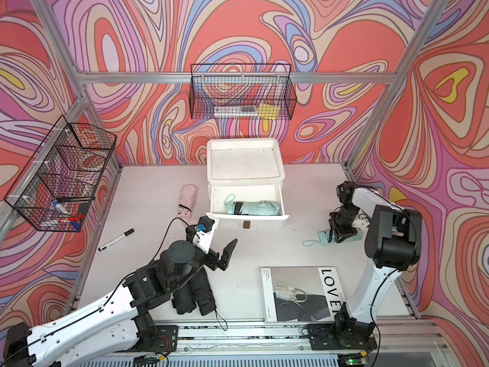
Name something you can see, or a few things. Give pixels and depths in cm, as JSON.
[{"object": "black white magazine", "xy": [289, 294], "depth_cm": 79.7}, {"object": "yellow item in basket", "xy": [266, 110], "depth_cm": 92.4}, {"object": "transparent box in basket", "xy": [221, 111], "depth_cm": 83.4}]
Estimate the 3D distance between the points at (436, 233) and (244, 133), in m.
0.787
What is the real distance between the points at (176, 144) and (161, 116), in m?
0.157
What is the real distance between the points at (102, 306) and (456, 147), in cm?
98.6
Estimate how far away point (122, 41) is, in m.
0.838
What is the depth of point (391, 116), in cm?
97.3
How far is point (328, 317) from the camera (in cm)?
75.4
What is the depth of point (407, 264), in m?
0.542
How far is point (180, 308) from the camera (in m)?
0.780
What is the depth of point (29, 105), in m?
0.705
